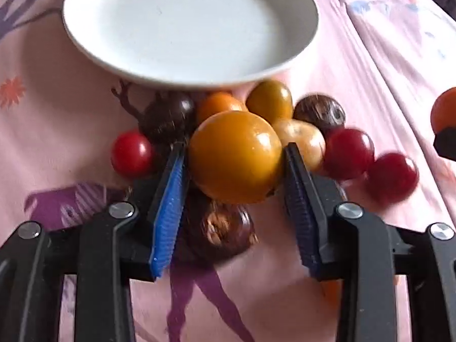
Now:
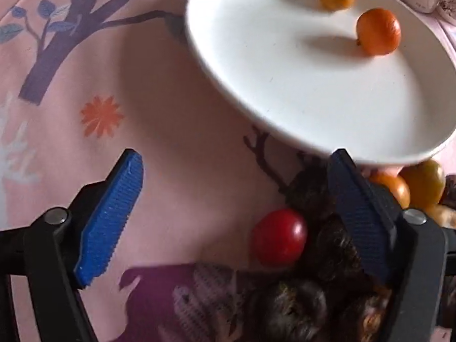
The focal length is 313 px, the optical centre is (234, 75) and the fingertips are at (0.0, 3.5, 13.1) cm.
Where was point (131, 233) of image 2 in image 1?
[30, 169]
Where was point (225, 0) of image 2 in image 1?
out of view
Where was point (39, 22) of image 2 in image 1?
out of view
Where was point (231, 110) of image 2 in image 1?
[103, 71]
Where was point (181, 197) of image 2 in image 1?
[65, 138]
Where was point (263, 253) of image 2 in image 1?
[120, 168]
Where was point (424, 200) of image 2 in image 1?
[268, 116]
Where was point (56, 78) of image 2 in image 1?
out of view
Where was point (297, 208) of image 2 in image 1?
[144, 129]
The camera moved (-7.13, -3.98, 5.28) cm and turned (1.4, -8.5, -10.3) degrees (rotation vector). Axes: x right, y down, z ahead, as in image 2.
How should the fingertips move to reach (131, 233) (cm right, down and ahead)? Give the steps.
In image 1: (30, 169)
Lens distortion: too large to triangulate
Estimated depth ~ 14.9 cm
Right of the camera ~ -5.7 cm
Down from the camera ~ 8.7 cm
Offset = (right, down, depth) - fingertips = (-5.7, 8.7, 14.9) - (0.0, 3.5, 13.1) = (-5.7, 5.2, 1.8) cm
If I closed now, would that point be between the fingertips? no
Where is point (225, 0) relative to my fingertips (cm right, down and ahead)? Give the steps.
In image 1: out of view, so can't triangulate
Estimated depth ~ 28.1 cm
Right of the camera ~ -0.8 cm
Down from the camera ~ -6.9 cm
Offset = (right, down, depth) - fingertips = (-0.8, -6.9, 28.1) - (0.0, 3.5, 13.1) = (-0.8, -10.4, 15.0) cm
If I closed now, would that point be between the fingertips? no
